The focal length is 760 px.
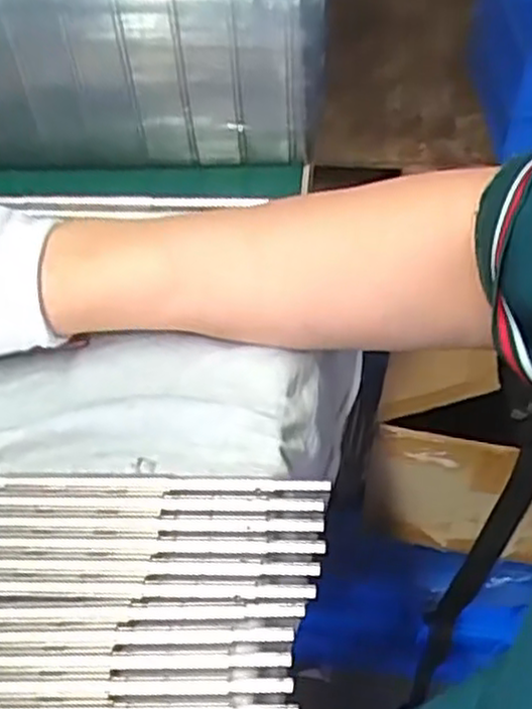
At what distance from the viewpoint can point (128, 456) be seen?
0.346 metres

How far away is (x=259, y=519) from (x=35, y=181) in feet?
0.928

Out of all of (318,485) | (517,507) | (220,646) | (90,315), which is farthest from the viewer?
(517,507)

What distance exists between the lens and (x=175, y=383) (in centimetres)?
37.0

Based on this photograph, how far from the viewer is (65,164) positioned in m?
0.486

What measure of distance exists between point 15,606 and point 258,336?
0.165 m

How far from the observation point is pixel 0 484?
1.104 ft

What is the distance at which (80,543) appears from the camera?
314 mm

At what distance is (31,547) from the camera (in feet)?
1.032

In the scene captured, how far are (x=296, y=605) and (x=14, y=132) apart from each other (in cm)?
32.6

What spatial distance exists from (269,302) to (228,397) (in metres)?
0.048

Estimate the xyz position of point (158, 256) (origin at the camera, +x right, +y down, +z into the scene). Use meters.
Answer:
(-0.048, -0.041, 0.365)

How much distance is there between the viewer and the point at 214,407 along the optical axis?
357mm

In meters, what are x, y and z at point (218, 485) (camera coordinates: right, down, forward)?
(-0.021, 0.058, 0.326)

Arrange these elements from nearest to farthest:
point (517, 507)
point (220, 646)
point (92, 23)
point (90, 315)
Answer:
point (220, 646) < point (90, 315) < point (92, 23) < point (517, 507)

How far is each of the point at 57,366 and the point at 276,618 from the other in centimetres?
17.3

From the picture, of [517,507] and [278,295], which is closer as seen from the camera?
[278,295]

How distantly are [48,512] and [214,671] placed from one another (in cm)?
10.4

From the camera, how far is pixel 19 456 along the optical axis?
34.8 centimetres

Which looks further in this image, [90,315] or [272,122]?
[272,122]

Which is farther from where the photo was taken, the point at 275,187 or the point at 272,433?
the point at 275,187

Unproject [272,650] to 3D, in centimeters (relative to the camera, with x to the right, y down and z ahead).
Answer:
(0.2, 11.4, 27.6)

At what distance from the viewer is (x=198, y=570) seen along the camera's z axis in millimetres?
301
